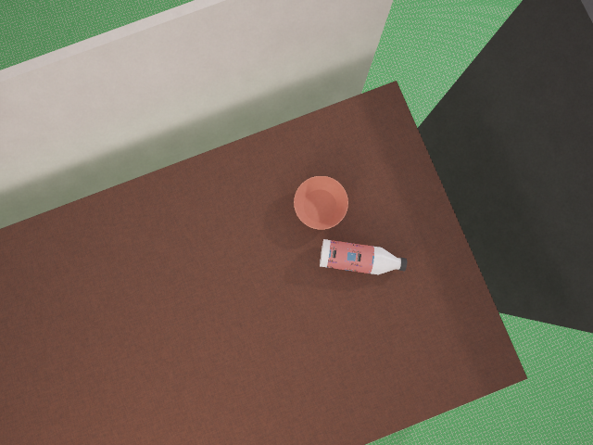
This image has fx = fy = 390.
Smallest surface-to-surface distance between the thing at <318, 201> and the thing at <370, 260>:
23 mm
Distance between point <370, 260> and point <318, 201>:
192 mm
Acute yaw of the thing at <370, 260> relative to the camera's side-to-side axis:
8°
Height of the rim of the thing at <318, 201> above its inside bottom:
47 mm
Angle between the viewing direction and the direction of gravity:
7°
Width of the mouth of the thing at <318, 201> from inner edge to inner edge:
122 mm
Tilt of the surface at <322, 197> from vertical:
90°
